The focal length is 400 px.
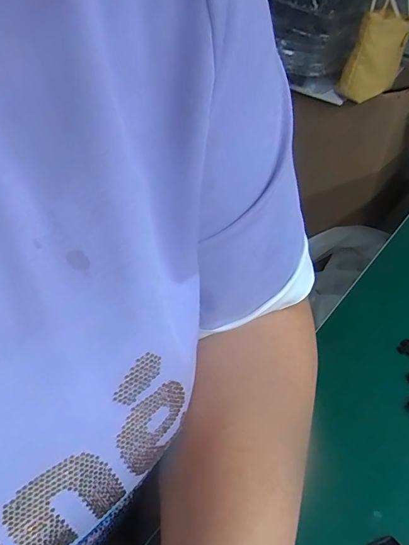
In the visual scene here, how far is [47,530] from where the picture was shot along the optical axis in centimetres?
15.9

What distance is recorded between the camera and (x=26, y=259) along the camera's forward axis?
138 mm

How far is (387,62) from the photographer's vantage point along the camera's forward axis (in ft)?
2.429

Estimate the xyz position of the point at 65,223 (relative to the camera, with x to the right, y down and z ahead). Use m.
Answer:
(-0.047, -0.016, 0.141)

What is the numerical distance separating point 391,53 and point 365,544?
80.1cm

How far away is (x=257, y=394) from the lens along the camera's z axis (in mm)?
218

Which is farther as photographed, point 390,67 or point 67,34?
point 390,67

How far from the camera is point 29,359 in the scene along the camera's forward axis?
14.3 cm

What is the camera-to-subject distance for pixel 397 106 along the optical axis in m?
0.822

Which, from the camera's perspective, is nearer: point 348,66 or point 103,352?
point 103,352

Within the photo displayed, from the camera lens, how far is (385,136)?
31.40 inches

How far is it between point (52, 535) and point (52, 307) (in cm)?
9.6

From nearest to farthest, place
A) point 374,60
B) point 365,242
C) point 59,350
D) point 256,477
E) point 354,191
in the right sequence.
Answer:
point 59,350, point 256,477, point 374,60, point 365,242, point 354,191

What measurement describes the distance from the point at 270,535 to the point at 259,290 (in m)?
0.122

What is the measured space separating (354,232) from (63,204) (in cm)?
86.5

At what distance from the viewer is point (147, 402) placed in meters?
0.174

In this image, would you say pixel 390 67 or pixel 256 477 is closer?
pixel 256 477

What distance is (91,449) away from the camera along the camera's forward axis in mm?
163

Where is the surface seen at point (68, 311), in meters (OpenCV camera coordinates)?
(-0.049, 0.015, 0.148)

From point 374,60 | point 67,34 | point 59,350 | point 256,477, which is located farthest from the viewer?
point 374,60

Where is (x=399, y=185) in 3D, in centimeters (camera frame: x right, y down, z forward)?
(53.3, -23.4, 108.4)

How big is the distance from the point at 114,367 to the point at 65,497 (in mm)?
57
